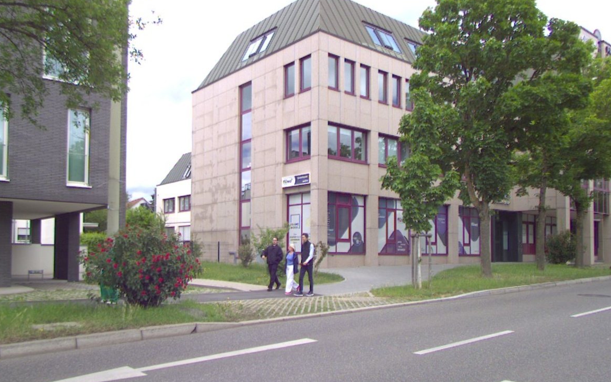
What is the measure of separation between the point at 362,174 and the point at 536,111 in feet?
29.2

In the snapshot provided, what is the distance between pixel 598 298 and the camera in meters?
14.7

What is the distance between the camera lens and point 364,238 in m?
27.5

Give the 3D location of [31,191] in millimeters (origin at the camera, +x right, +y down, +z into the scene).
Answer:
(-8959, -18, 16013)

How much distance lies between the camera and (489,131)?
20.3 meters

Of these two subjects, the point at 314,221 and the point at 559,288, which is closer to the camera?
the point at 559,288

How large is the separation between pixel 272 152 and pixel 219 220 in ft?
19.9

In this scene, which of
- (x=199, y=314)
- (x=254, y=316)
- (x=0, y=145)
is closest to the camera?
(x=199, y=314)

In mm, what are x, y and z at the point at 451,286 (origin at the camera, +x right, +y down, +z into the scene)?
(4271, 2740, 15904)

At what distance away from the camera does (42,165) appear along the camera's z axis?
16.3m

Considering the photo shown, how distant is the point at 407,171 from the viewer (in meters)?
16.6

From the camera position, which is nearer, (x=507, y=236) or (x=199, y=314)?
(x=199, y=314)

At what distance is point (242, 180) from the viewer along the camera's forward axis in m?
30.1

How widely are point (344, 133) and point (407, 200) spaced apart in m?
13.8

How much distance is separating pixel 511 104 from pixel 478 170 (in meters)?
2.71

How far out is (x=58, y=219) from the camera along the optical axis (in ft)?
74.2

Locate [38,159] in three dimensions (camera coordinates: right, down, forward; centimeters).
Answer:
(-878, -106, 1625)

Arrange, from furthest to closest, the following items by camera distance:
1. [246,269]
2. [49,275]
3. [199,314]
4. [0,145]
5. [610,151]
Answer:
1. [610,151]
2. [49,275]
3. [246,269]
4. [0,145]
5. [199,314]

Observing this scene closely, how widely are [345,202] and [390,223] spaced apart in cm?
365

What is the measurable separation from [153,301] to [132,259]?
1328 millimetres

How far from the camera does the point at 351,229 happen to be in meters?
26.9

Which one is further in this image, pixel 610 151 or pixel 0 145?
pixel 610 151

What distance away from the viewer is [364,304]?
1176 cm
